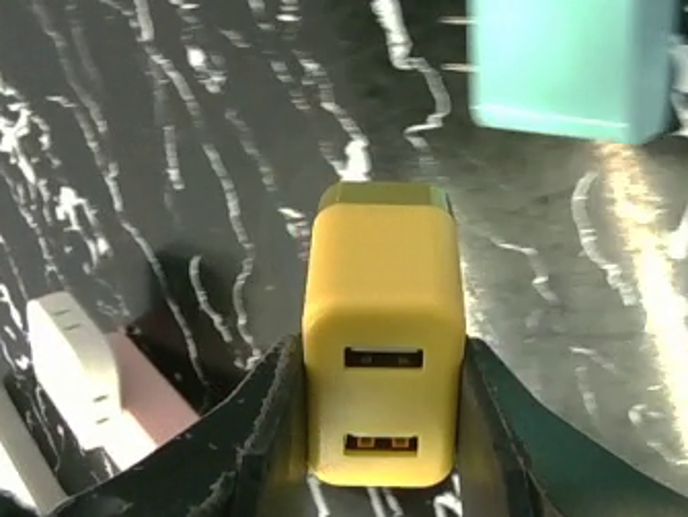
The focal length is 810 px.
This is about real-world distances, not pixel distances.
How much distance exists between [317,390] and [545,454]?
5.0cm

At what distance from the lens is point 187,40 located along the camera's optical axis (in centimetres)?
30.9

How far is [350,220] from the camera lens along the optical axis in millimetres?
142

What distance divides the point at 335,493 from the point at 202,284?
0.354ft

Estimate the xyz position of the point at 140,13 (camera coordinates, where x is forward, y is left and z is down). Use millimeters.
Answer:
(321, 80, -97)

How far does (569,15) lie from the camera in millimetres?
180

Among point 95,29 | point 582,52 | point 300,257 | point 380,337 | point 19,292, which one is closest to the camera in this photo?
point 380,337

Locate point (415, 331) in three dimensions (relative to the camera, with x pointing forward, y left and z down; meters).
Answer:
(0.125, -0.011, 0.011)

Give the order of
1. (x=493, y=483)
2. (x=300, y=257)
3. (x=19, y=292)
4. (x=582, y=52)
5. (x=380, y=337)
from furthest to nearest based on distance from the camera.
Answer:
(x=19, y=292) → (x=300, y=257) → (x=582, y=52) → (x=380, y=337) → (x=493, y=483)

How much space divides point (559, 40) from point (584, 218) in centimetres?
6.1

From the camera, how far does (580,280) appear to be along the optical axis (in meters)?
0.234

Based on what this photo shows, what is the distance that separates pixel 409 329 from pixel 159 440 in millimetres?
247

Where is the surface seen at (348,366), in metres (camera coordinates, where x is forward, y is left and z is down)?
(0.129, -0.001, 0.017)

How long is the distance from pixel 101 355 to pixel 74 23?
143mm

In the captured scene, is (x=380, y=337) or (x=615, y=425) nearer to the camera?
(x=380, y=337)

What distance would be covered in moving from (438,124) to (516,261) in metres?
0.049

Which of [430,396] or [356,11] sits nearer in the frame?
[430,396]

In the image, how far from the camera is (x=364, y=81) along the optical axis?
0.261 m

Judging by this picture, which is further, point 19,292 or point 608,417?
point 19,292

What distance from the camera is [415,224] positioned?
14.0 centimetres

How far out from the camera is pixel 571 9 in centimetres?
18.0

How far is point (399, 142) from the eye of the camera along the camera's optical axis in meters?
0.260

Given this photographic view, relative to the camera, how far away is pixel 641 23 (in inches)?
6.86
